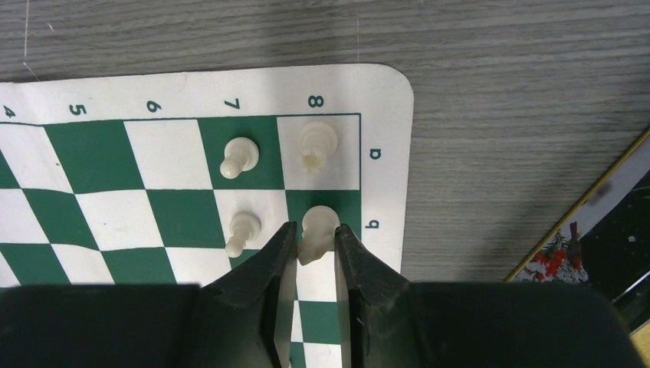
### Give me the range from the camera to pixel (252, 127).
15.0 cm.

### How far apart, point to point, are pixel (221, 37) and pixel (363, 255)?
10.4 cm.

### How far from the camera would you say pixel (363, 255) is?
9.9 cm.

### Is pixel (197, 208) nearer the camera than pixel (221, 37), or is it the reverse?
Pixel (221, 37).

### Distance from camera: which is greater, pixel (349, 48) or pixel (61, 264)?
Pixel (61, 264).

